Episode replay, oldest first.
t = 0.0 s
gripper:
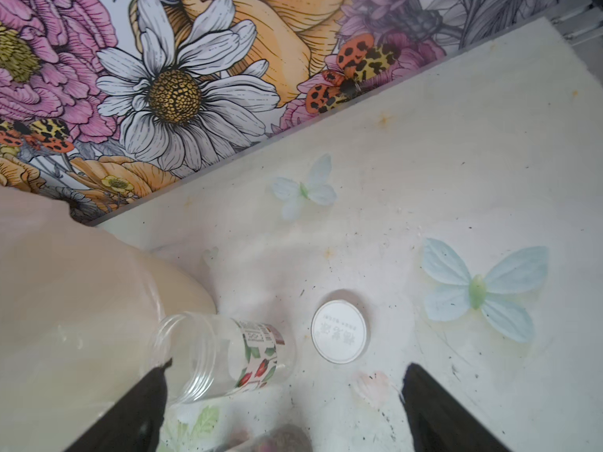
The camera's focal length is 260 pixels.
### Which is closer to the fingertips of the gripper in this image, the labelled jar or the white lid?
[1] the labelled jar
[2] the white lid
[1] the labelled jar

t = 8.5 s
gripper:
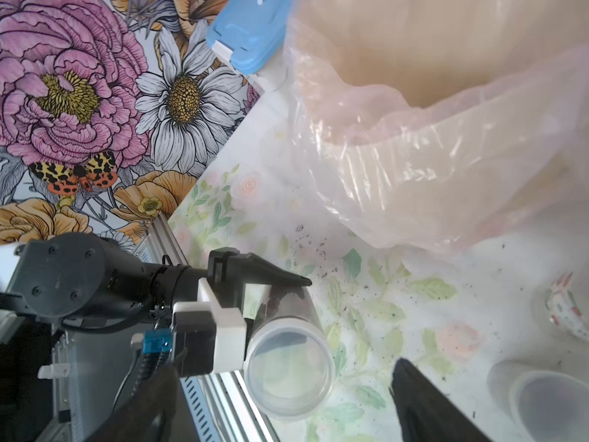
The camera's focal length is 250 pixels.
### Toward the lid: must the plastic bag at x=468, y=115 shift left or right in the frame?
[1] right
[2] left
[2] left

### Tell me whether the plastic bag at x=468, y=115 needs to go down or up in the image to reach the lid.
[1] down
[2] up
[1] down

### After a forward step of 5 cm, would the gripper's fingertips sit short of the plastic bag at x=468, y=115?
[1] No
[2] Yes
[2] Yes

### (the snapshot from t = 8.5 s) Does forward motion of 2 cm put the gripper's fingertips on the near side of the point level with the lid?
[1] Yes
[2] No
[1] Yes

